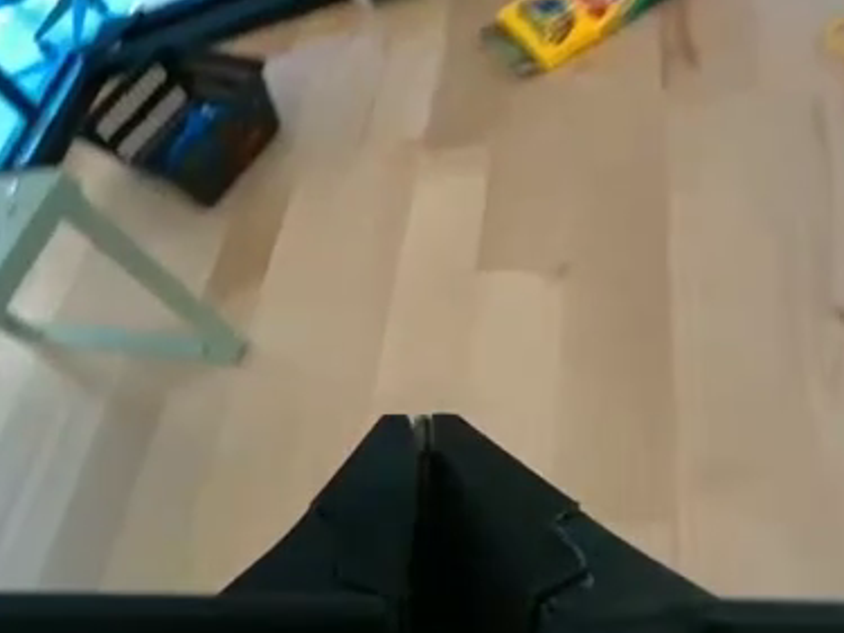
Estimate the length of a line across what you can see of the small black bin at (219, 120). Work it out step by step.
Actual size ≈ 11.4 cm
Edge pixels: (146, 170), (212, 52)
Apparent size = sqrt((212 - 146)^2 + (170 - 52)^2) = 135 px
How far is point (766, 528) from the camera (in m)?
0.258
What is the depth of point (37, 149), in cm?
67.7
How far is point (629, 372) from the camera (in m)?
0.314
